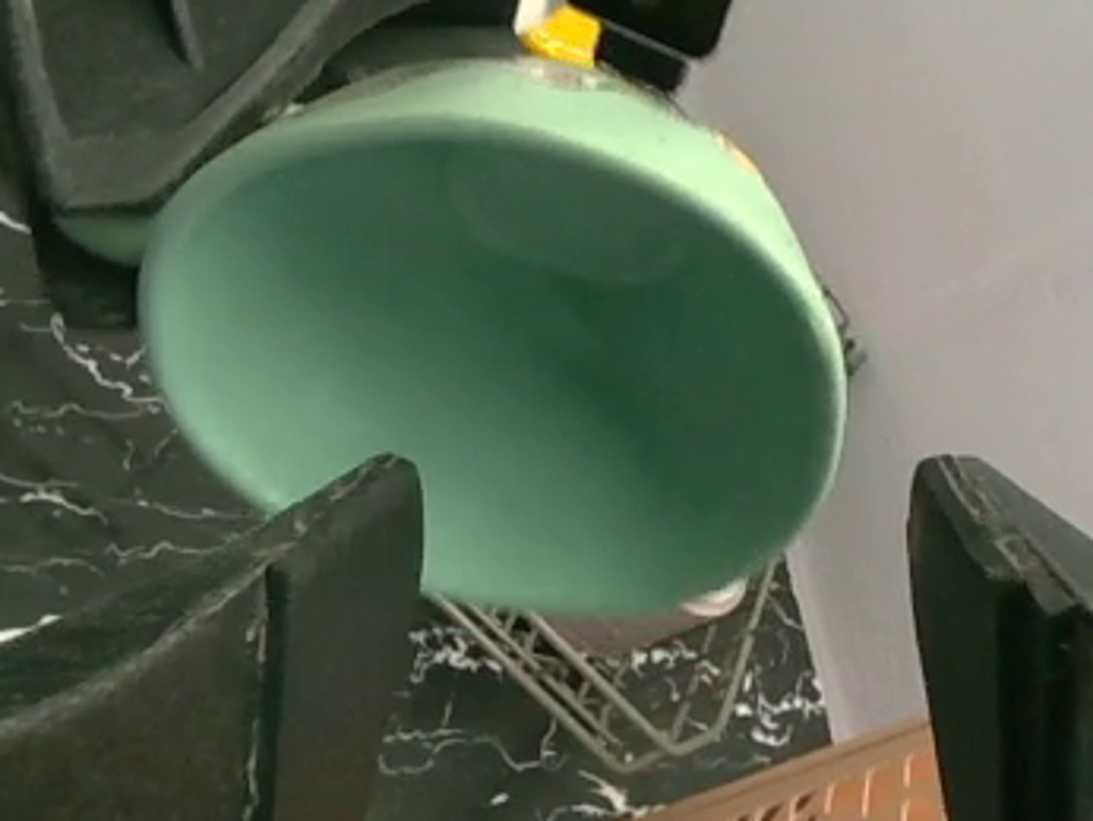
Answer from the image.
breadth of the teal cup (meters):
0.09
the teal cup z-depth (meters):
0.21
